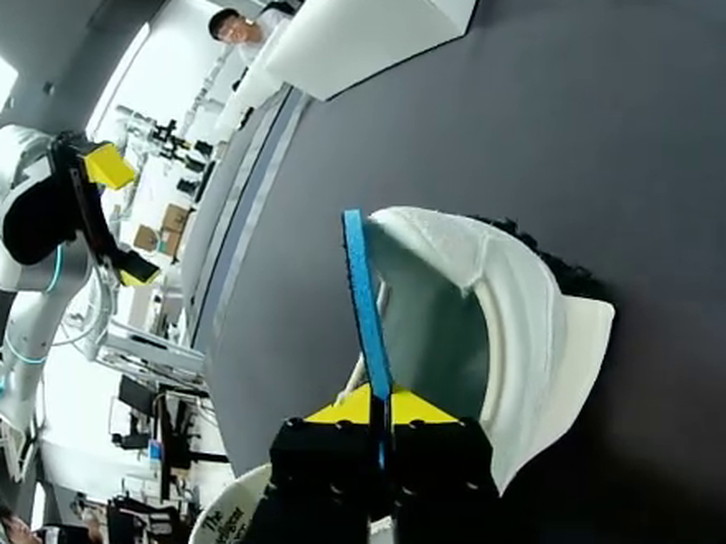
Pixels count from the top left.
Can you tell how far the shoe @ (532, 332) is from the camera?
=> Approx. 10.4 centimetres.
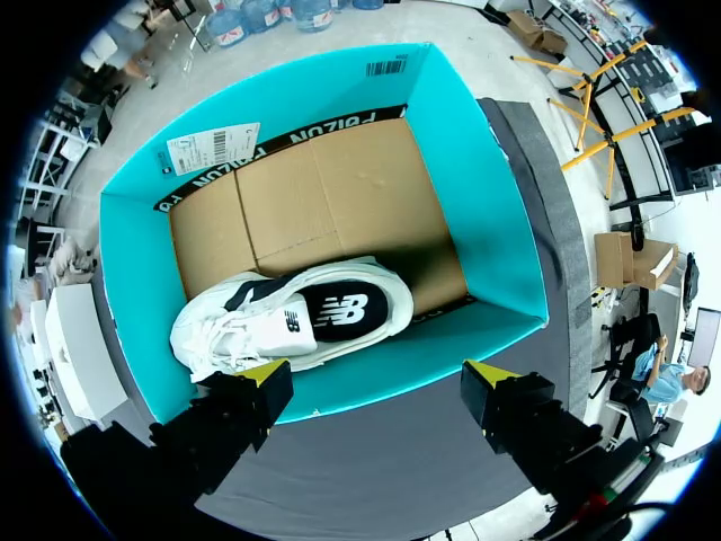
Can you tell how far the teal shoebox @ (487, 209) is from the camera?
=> Approx. 20.0 centimetres.
